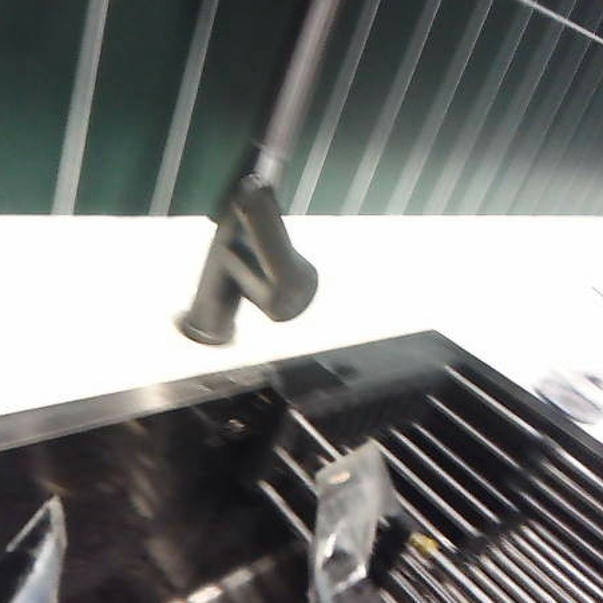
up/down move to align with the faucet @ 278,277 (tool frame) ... 78 mm down
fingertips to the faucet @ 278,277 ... 259 mm
